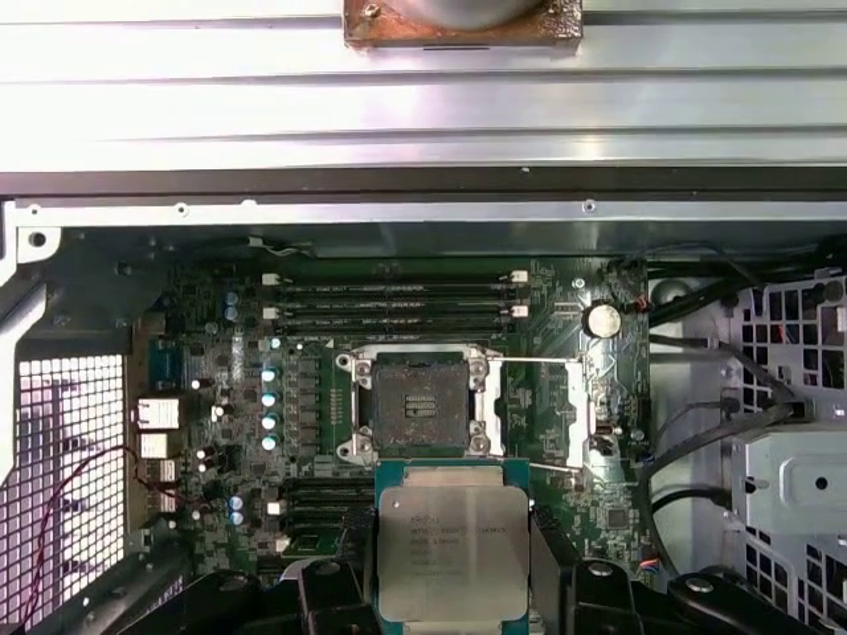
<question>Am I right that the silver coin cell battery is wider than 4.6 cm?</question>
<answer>No</answer>
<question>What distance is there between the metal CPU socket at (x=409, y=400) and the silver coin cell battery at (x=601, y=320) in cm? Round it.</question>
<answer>13 cm</answer>
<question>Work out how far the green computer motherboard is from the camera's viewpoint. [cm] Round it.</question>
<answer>32 cm</answer>
